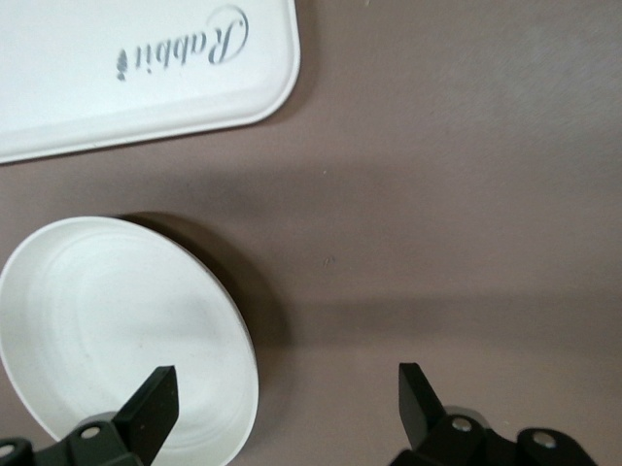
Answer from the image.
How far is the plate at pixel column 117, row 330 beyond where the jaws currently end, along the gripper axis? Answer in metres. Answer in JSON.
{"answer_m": 0.109}
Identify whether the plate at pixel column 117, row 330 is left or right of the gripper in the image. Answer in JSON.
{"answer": "left"}
